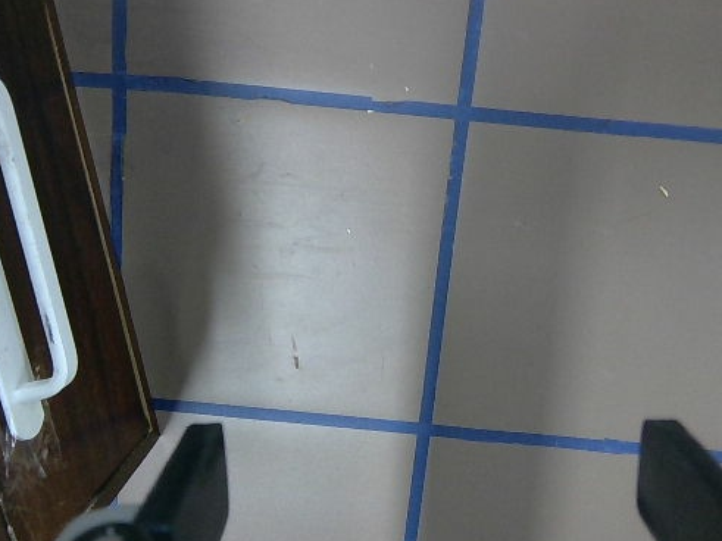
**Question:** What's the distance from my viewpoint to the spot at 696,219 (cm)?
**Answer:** around 47.7 centimetres

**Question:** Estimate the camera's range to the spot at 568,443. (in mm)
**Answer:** around 517 millimetres

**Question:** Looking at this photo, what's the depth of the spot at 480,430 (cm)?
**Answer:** around 51.8 centimetres

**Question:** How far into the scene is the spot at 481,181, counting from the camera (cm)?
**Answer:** around 47.8 centimetres

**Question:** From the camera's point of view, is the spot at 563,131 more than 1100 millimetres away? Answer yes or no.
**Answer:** no

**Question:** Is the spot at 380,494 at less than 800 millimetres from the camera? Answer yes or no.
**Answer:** yes

